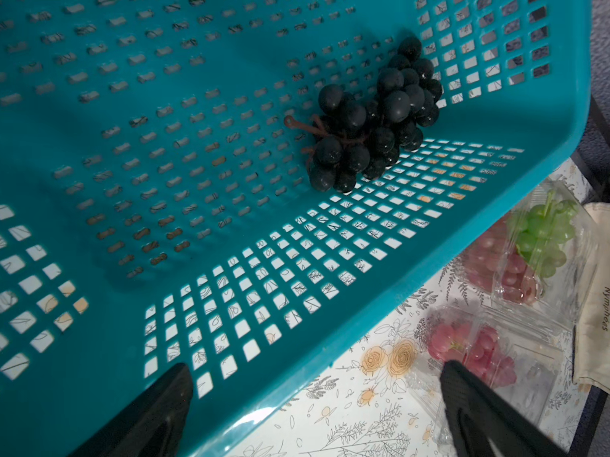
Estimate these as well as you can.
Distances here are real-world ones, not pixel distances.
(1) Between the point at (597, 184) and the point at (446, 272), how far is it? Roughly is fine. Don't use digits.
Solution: Three hundred ninety-one millimetres
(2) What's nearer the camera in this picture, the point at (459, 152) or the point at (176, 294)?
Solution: The point at (176, 294)
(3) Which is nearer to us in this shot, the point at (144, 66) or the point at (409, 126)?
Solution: The point at (144, 66)
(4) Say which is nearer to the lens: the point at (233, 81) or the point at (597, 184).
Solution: The point at (233, 81)
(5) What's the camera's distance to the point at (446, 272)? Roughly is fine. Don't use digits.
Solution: Two hundred ninety millimetres
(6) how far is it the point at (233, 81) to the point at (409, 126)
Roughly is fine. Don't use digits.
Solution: One hundred twenty-five millimetres
